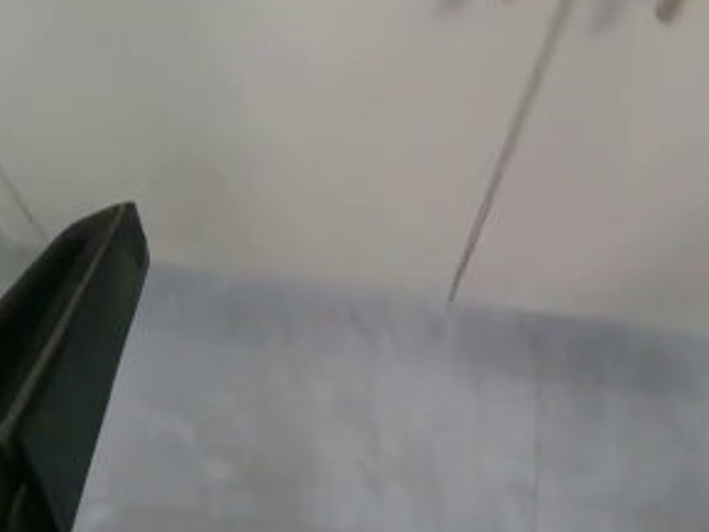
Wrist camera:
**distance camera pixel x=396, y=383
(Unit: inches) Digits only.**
34.0

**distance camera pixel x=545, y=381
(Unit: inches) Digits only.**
34.6

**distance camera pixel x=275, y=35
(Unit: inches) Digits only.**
18.1

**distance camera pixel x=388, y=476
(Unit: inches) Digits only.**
32.4

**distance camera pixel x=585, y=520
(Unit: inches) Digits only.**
32.3

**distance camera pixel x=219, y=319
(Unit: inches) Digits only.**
34.5

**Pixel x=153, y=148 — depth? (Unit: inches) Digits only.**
22.8

